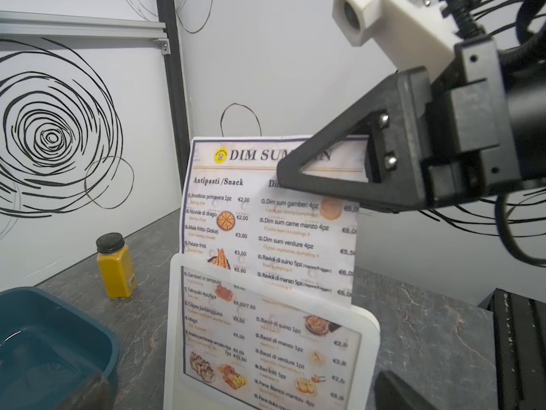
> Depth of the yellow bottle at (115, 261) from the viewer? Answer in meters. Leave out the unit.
0.472
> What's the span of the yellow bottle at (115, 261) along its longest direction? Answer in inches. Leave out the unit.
4.5
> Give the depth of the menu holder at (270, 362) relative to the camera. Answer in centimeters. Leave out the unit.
21.0
